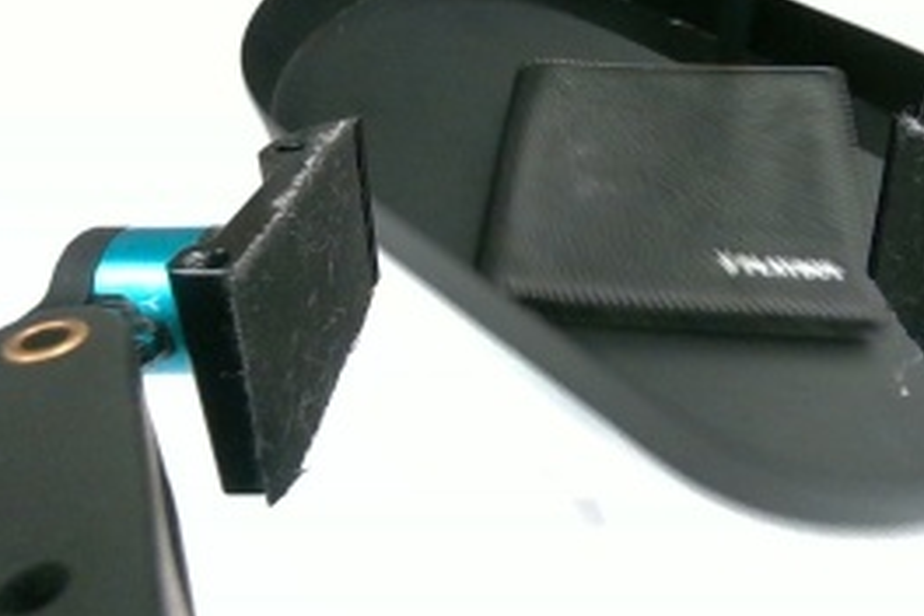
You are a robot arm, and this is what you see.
[request] To grasp the black wallet at (680, 218), what opening width is needed (centimeters)? Tell me briefly.
[reply] I'd say 10.9 cm.
[request] Where along the depth axis is the black wallet at (680, 218), counting from the camera (centimeters)? Tell me briefly.
[reply] Approximately 22.0 cm.
